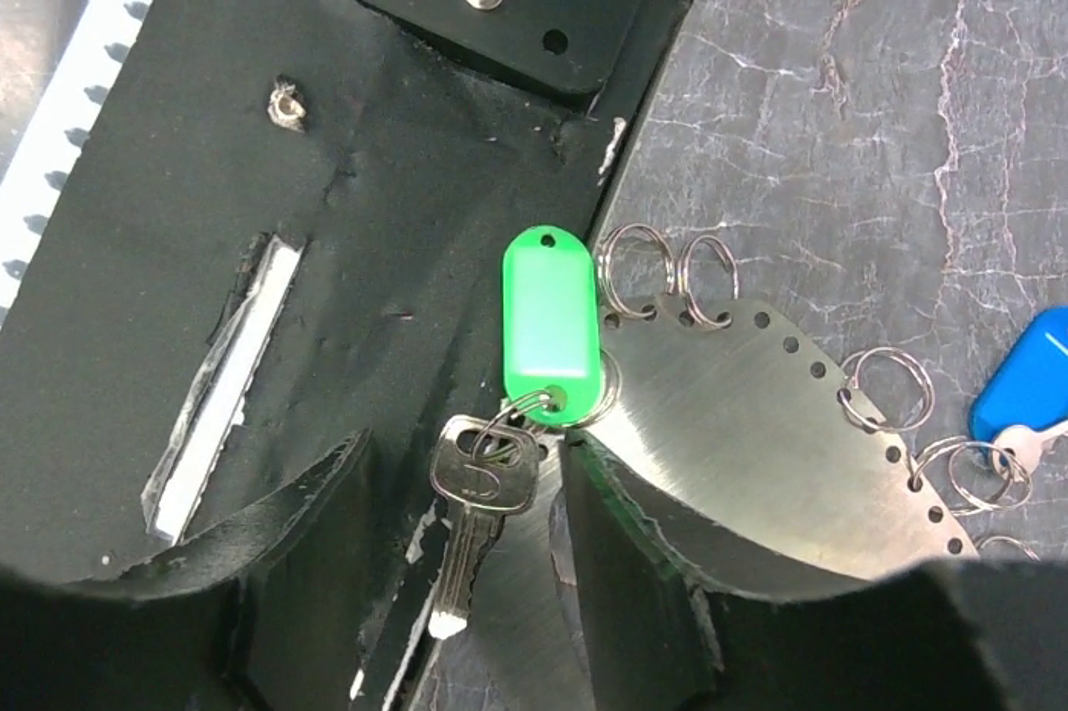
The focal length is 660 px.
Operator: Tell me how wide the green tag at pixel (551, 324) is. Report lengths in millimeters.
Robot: The green tag at pixel (551, 324): about 22 millimeters.
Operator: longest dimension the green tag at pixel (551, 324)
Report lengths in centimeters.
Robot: Best guess, 4.6 centimeters.
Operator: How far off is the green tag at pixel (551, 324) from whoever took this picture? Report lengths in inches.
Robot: I'd estimate 5.8 inches.
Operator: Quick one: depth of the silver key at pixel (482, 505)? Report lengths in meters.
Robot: About 0.150 meters.
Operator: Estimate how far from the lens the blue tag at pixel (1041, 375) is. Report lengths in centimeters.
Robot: Around 17.3 centimeters.
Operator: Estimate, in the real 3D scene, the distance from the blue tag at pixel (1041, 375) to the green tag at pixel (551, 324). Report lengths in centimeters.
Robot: Best guess: 13.5 centimeters.
